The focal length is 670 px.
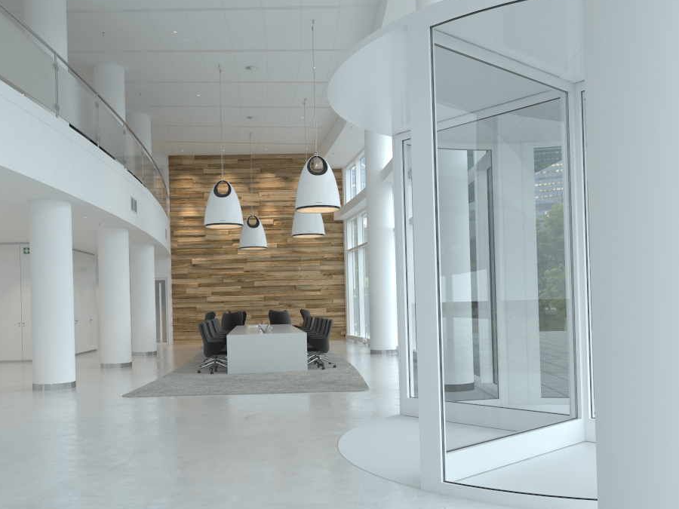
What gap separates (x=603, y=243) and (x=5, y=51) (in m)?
8.64

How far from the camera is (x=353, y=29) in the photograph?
13585 millimetres

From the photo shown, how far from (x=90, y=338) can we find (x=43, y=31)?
11768 mm

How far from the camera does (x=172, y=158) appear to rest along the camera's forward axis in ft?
78.1

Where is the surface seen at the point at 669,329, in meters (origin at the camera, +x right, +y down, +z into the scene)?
(1.03, 0.23, 2.10)

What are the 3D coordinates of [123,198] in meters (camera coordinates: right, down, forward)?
(-4.39, -1.13, 13.59)

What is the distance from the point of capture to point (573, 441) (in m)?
3.88

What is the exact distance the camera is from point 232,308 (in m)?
23.6

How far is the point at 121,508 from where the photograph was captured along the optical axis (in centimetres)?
409

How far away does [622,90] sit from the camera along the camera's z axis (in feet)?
7.39

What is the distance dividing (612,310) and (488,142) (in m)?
2.14

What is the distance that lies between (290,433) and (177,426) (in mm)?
1353

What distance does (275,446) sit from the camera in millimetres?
5845

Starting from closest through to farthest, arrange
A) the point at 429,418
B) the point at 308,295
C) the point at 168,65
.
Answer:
the point at 429,418, the point at 168,65, the point at 308,295

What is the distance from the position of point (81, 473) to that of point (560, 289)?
3.75 metres

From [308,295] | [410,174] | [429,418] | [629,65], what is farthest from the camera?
[308,295]

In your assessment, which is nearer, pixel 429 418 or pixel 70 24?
pixel 429 418

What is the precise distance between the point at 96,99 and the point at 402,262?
7569mm

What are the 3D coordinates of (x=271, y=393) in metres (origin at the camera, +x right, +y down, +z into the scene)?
(-0.97, 1.99, 9.48)

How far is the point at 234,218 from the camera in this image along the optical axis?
583 inches

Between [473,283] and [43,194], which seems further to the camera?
[43,194]

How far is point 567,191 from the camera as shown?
3.99 metres

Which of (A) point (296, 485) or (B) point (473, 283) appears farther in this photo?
(A) point (296, 485)
